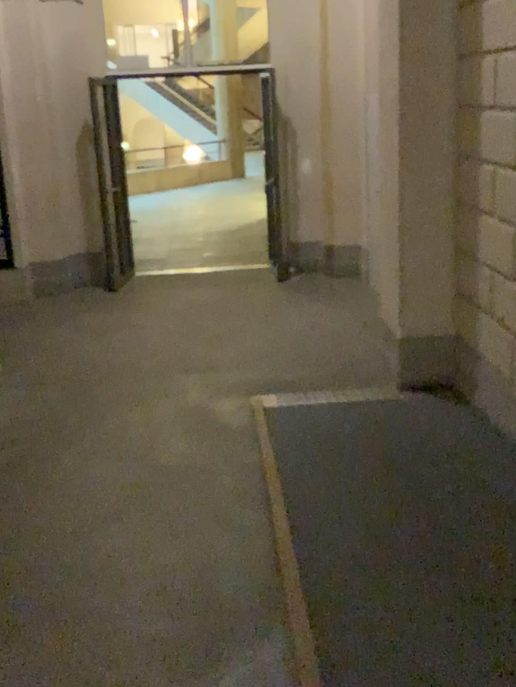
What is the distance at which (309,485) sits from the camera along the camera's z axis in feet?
12.5

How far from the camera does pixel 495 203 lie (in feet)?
14.1

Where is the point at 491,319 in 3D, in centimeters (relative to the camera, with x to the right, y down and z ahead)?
(129, -13, 459)

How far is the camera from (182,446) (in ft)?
15.4

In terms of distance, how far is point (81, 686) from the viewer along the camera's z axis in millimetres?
2856

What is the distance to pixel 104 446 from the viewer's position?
4.72m

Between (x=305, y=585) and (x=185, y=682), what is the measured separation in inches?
19.8

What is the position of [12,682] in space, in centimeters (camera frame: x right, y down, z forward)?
(-83, 113, 289)

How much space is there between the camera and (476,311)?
500 cm

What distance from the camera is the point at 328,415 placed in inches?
191

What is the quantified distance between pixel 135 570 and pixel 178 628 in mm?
437

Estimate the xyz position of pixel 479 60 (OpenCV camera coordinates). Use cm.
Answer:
(119, -152, 438)

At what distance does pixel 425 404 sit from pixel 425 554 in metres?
2.00

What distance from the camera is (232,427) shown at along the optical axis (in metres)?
4.96

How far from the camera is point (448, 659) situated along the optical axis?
2.47 metres
